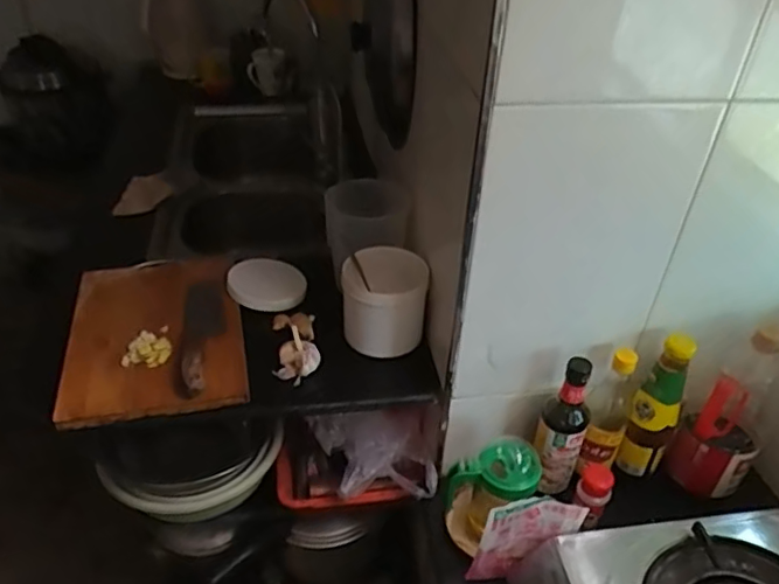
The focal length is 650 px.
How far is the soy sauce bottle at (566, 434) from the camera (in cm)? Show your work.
Edges: (582, 356), (542, 493)
Real size ≈ 19.2 cm
Apparent size = sqrt((582 - 542)^2 + (493 - 356)^2) = 143 px
Distance from the camera = focal length * real size / apparent size = 650 * 19.2 / 143 = 87.3 cm
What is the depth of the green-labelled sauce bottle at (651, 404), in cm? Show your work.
Edges: (676, 333), (638, 477)
Real size ≈ 20.0 cm
Apparent size = sqrt((676 - 638)^2 + (477 - 333)^2) = 149 px
Distance from the camera = focal length * real size / apparent size = 650 * 20.0 / 149 = 87.2 cm
